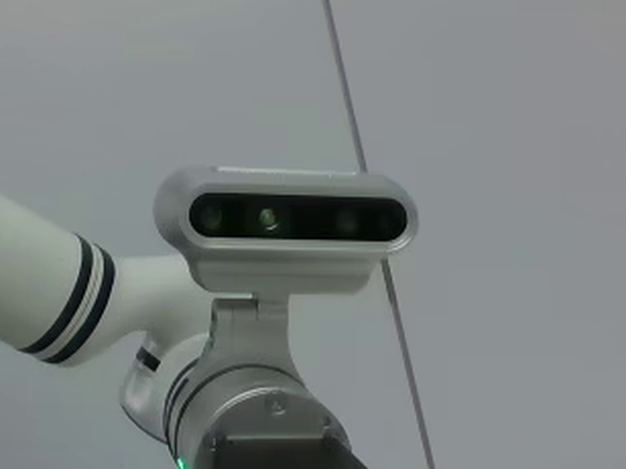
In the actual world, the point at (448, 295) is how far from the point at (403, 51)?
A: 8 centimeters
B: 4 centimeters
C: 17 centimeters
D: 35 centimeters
C
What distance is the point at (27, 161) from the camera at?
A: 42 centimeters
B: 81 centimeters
B
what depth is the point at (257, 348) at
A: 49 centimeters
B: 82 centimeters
A
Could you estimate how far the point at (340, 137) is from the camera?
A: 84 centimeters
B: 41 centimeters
A
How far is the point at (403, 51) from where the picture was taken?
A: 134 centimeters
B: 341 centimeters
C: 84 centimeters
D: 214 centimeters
C
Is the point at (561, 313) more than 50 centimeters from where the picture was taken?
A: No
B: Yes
B
